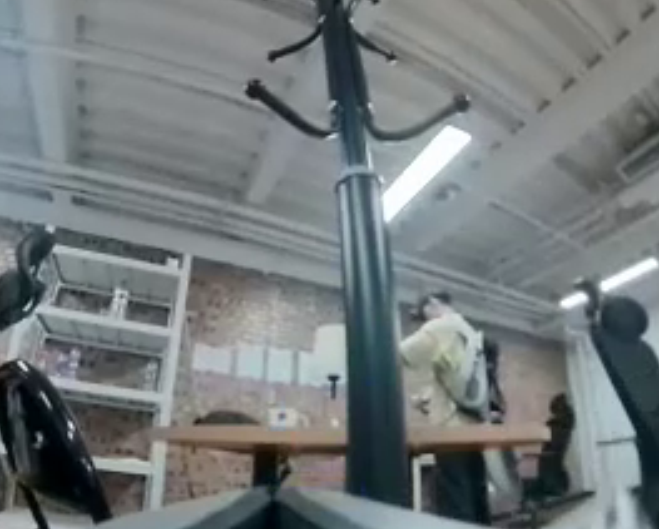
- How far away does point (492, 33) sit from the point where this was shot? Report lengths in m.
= 2.1
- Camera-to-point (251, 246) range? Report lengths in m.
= 3.2
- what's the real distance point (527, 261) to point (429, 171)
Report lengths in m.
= 2.5
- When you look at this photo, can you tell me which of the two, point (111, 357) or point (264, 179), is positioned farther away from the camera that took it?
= point (264, 179)
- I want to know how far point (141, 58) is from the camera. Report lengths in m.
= 2.1
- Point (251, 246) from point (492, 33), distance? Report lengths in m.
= 2.4
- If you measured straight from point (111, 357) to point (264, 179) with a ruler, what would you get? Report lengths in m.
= 1.7
